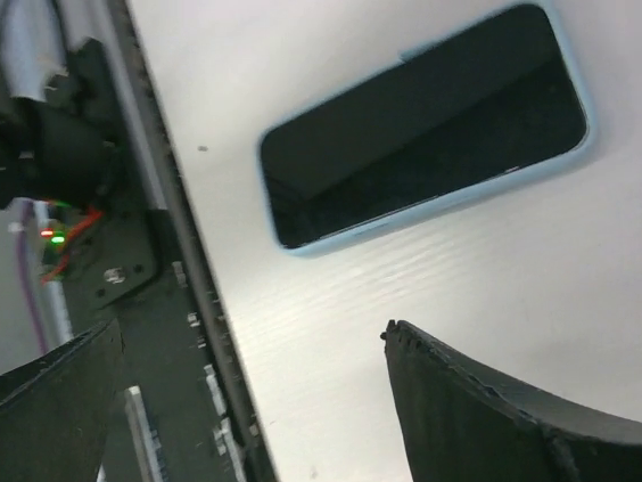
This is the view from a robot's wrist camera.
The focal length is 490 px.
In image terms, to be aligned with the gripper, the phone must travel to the left.
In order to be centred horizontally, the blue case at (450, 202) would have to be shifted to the left.
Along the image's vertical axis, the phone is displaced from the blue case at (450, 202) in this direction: up.
